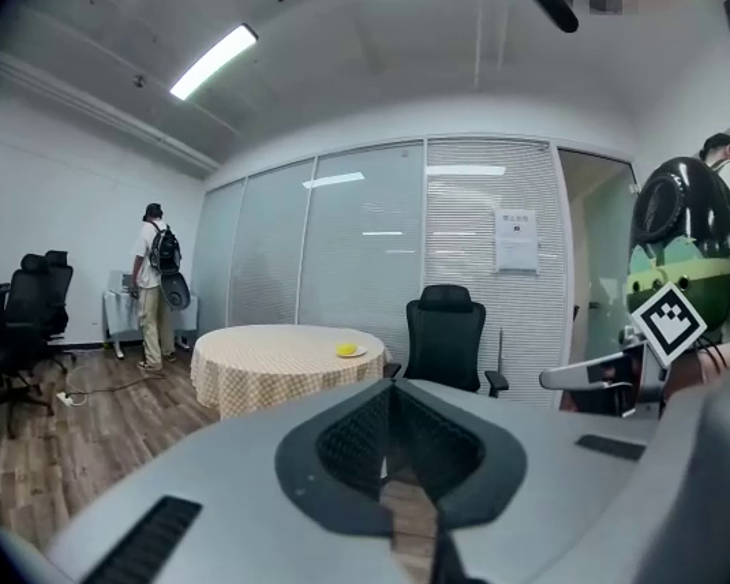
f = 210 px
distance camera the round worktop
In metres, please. 0.797
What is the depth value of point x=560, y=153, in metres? 1.074
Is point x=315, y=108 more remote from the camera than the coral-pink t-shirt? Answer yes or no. Not visible.
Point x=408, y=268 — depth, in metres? 1.508
